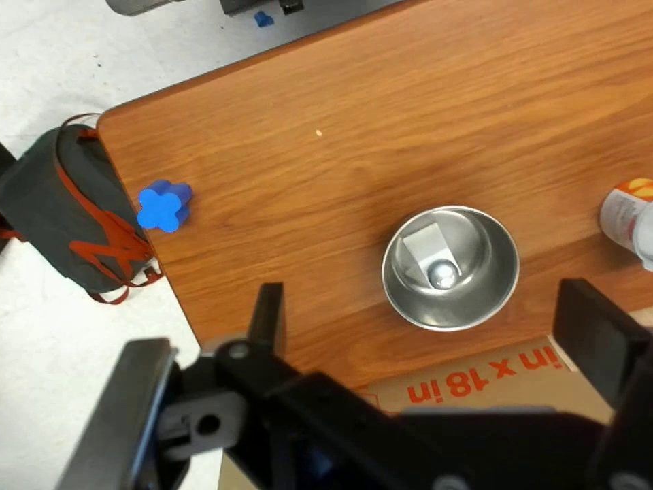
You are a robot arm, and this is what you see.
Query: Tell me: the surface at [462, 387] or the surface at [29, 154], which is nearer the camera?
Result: the surface at [462, 387]
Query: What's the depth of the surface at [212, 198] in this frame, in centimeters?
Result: approximately 47.0 centimetres
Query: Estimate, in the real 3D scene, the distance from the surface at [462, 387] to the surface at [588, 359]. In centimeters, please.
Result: approximately 40.2 centimetres
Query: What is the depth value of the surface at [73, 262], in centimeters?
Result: approximately 117.0 centimetres
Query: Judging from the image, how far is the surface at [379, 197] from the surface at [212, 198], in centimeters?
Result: approximately 15.6 centimetres
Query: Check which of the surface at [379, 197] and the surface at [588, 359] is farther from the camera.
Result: the surface at [379, 197]
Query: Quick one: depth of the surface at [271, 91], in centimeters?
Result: approximately 43.5 centimetres
